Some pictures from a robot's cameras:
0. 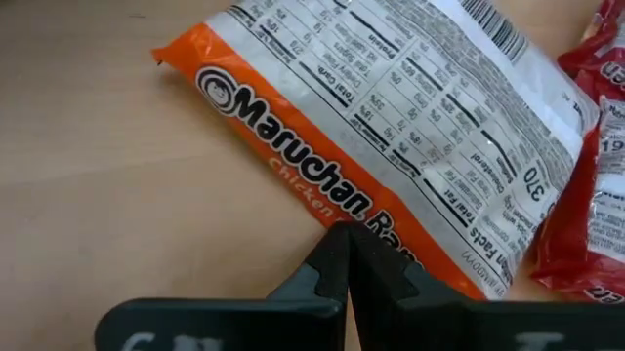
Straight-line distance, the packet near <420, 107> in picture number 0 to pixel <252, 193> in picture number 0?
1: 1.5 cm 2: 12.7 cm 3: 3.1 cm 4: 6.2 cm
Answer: 4
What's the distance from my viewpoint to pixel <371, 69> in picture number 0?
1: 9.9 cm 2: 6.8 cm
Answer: 1
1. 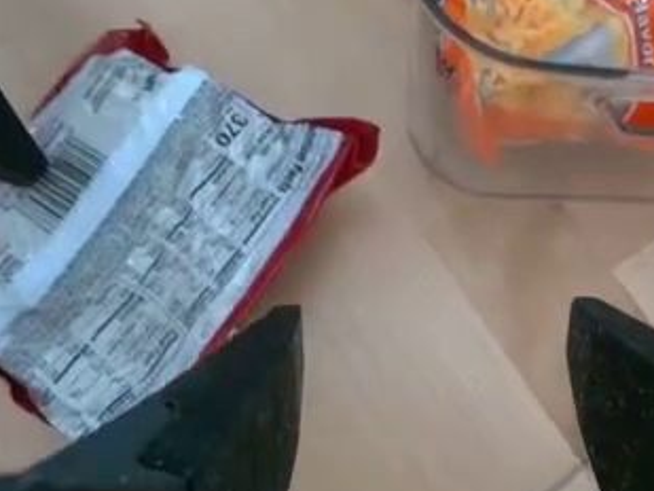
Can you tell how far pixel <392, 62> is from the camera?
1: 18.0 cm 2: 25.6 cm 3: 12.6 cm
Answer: 2
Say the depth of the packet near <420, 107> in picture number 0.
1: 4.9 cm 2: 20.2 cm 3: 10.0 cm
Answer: 3
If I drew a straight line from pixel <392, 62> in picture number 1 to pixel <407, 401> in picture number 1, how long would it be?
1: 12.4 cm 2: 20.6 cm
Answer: 1
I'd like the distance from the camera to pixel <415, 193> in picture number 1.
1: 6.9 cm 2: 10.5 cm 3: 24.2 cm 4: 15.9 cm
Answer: 3
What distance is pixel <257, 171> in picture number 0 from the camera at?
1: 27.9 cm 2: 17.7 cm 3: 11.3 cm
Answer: 3
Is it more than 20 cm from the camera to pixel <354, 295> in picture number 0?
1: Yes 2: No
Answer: 2
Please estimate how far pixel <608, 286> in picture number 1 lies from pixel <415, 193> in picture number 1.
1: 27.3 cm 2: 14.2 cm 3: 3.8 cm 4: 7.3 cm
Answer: 4
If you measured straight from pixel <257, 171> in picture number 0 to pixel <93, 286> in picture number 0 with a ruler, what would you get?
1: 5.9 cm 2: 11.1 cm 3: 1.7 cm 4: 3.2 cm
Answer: 1
